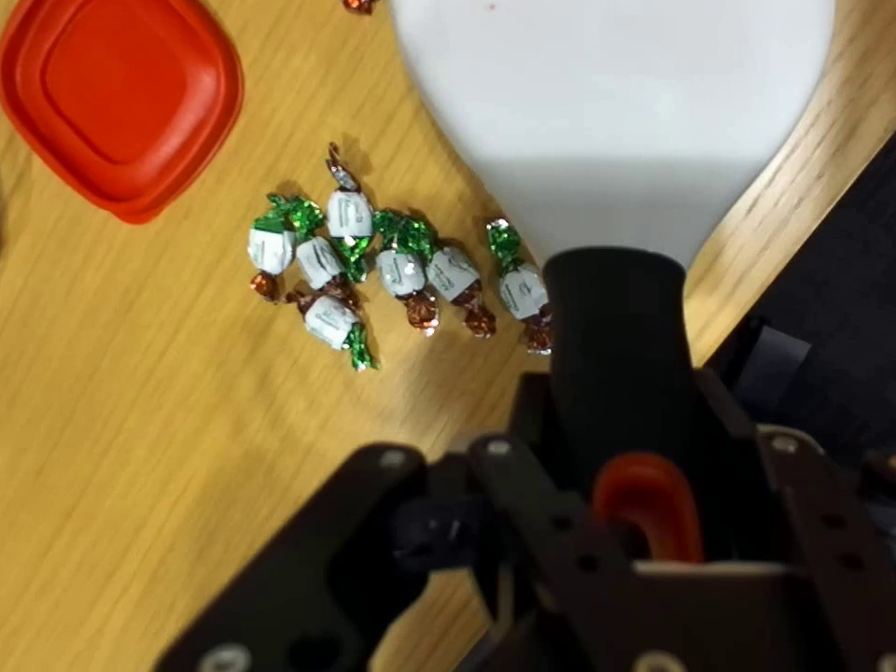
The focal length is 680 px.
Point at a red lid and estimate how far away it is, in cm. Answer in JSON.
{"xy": [120, 85], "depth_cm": 33.4}
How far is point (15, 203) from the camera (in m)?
0.365
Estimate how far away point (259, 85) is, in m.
0.331
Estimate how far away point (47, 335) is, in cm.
37.8
